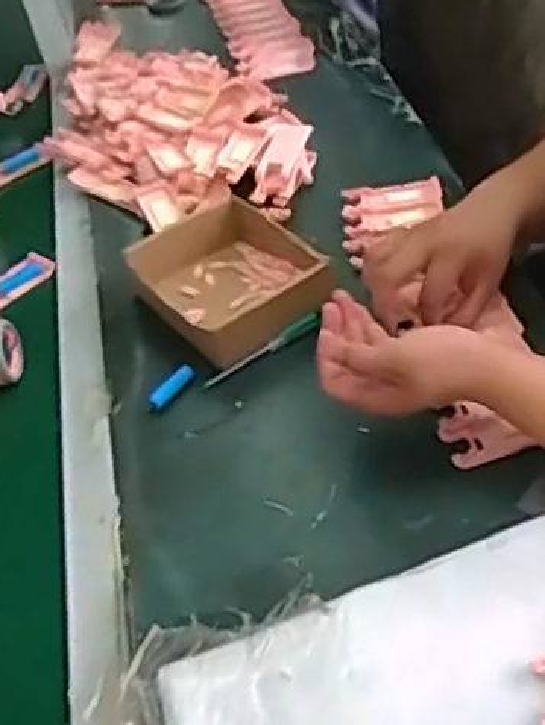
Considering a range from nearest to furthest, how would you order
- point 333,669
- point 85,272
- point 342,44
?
point 333,669
point 85,272
point 342,44

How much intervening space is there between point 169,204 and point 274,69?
370 mm

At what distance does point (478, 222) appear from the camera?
0.826 metres

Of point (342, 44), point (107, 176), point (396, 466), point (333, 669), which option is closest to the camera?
point (333, 669)

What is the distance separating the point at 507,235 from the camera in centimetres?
83.3

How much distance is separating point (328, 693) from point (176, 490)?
8.84 inches

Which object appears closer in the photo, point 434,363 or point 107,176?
point 434,363

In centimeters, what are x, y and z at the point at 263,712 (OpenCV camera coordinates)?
(-0.5, 21.4, 56.7)

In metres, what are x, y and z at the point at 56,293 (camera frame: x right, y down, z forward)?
(-0.216, -0.070, 0.945)

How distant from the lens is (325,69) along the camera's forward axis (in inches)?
47.90

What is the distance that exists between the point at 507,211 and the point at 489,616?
0.404 meters

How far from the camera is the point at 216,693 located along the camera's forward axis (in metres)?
0.579

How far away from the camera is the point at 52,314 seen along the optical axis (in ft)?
2.998

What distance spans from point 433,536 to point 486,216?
1.042ft

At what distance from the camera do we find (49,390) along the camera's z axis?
2.770 ft

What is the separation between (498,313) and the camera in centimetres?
81.6

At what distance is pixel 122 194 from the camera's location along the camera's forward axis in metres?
1.039

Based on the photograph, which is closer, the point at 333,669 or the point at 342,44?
the point at 333,669

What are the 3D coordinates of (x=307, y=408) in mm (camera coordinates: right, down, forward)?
(30, 39, 780)

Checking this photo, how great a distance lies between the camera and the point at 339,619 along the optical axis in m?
0.600

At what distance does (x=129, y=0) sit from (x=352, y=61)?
45.0cm

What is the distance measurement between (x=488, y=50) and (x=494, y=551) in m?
0.755

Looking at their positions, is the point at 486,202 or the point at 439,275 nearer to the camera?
the point at 439,275
